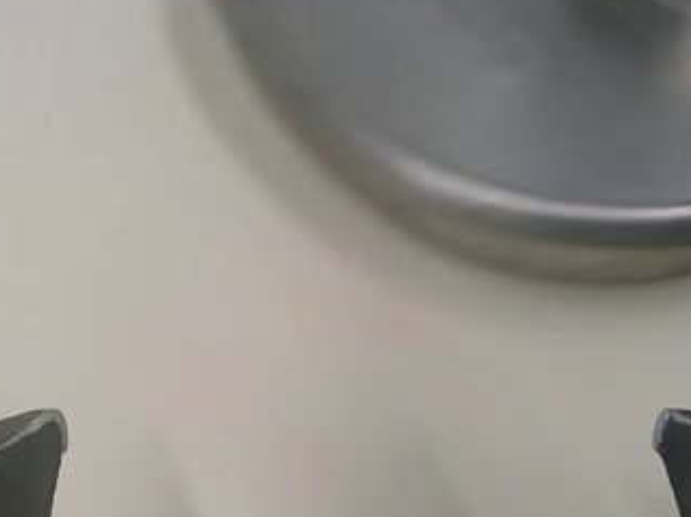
<question>Less than 8 centimetres from the camera: is that where point 465,129 is?</question>
<answer>no</answer>
<question>Determine whether point 236,169 is positioned at a distance of less than 10 centimetres from the camera.</question>
<answer>no</answer>
<question>the depth at point 234,110?</question>
<answer>18.2 centimetres</answer>
<question>What is the distance between the camera and point 319,275?</question>
<answer>15.5 centimetres</answer>
<question>Report the depth value at point 341,391.</question>
<answer>14.1 centimetres</answer>
